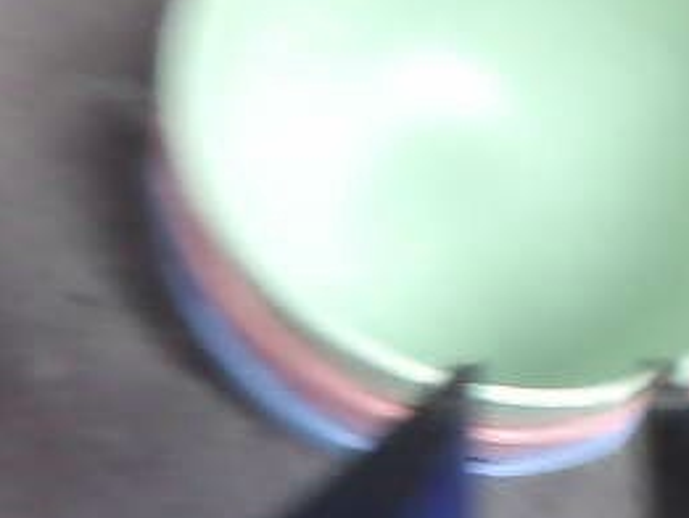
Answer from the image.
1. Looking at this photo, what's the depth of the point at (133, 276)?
about 14.1 inches
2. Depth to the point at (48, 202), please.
about 14.4 inches
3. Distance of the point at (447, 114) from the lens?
about 14.0 inches
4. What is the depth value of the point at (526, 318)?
about 13.1 inches
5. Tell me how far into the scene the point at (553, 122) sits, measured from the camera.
about 13.7 inches
